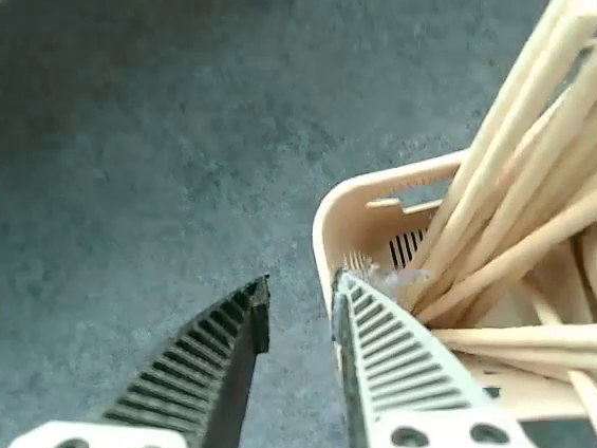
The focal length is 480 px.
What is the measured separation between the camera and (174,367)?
0.097 meters

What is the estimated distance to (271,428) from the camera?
29.8cm

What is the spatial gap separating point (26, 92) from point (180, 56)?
122 mm

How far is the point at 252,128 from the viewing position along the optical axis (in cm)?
30.6

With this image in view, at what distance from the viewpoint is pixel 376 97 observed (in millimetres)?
288

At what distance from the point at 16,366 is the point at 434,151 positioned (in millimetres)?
323

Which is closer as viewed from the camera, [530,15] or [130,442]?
[130,442]

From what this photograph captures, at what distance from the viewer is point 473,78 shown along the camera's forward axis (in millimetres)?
276

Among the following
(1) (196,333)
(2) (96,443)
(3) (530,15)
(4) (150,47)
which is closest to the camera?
(2) (96,443)

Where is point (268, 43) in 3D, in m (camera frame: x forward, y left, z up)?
(0.303, 0.019, 0.115)

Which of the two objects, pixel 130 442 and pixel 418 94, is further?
pixel 418 94

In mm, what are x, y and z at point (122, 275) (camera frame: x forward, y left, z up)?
(325, 120, -35)

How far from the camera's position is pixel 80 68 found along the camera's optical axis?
1.096ft

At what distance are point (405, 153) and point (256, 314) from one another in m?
0.189

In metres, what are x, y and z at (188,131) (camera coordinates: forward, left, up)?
(0.315, 0.073, 0.061)

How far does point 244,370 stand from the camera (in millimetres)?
114

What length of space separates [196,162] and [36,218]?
0.128 m

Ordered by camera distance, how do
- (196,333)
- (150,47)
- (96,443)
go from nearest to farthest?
(96,443)
(196,333)
(150,47)

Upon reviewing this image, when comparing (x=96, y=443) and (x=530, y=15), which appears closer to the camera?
(x=96, y=443)

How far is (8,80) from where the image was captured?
348mm

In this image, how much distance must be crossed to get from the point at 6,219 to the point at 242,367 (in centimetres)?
31.0

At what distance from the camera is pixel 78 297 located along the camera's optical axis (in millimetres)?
333
